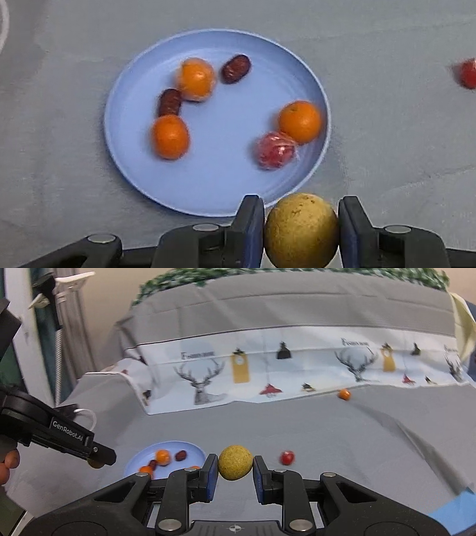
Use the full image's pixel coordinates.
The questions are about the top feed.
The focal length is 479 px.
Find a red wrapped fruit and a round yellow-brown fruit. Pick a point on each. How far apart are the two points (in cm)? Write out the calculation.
Red wrapped fruit: at (277, 150), depth ≈ 39.1 cm
Round yellow-brown fruit: at (302, 229), depth ≈ 12.5 cm
Offset across the image ≈ 2.4 cm
Depth offset = 39.1 - 12.5 = 26.6 cm
Straight-line distance = sqrt(offset across the image^2 + depth offset^2) = sqrt(2.4^2 + 26.6^2) = 26.7 cm
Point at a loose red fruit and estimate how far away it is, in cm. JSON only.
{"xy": [473, 72], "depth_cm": 48.2}
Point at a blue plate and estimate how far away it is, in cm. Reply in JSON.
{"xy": [228, 177], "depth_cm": 39.4}
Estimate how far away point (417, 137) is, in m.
0.445
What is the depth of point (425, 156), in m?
0.432
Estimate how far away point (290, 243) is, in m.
0.124
